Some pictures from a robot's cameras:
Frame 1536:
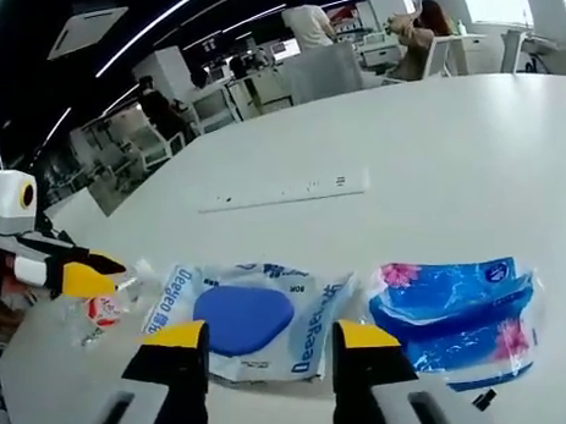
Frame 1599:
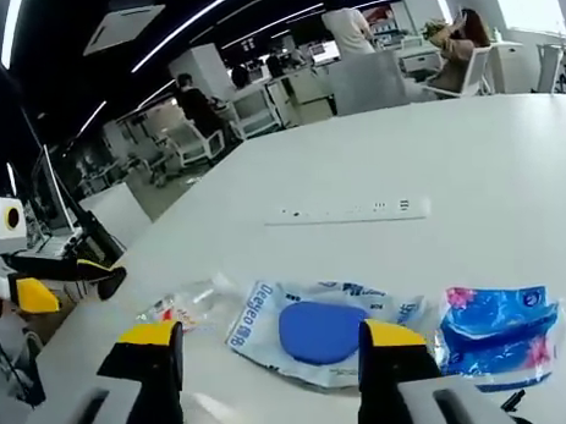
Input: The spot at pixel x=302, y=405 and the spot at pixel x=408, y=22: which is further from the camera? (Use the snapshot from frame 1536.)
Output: spot at pixel x=408, y=22
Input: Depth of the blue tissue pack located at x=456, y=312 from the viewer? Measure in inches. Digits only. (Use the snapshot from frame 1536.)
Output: 5.5
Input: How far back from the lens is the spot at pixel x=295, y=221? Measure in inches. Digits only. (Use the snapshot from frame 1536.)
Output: 13.3
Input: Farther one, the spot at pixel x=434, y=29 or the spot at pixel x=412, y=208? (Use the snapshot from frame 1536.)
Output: spot at pixel x=434, y=29
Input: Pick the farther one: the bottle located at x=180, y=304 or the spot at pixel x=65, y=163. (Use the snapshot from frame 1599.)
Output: spot at pixel x=65, y=163
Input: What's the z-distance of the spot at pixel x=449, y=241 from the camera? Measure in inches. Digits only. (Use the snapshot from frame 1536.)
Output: 8.6
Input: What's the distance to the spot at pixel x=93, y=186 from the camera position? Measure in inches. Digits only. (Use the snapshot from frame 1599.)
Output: 168.8
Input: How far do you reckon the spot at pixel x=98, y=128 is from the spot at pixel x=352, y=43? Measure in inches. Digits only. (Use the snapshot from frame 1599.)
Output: 212.0
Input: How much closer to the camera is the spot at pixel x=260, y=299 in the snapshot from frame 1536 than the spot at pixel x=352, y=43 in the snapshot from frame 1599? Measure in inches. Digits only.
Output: 72.1
